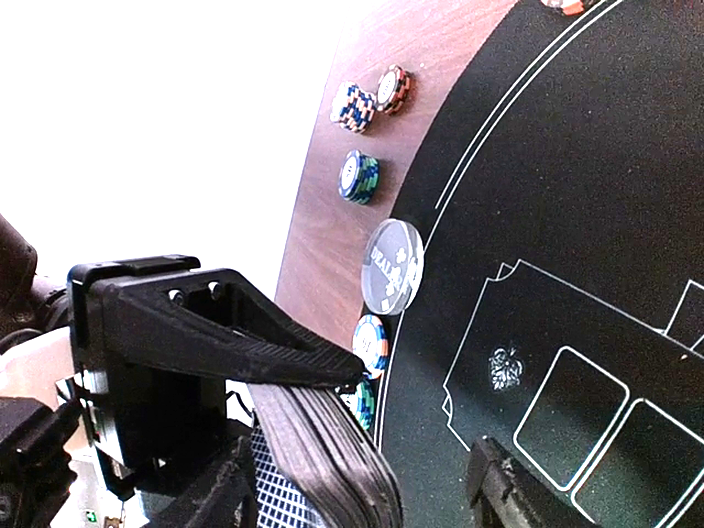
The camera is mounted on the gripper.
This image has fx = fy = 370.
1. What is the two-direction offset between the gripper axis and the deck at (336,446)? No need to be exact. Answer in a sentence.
Depth aside, aligning with the deck at (336,446) needs a move of 0 in to the left and 1 in up.
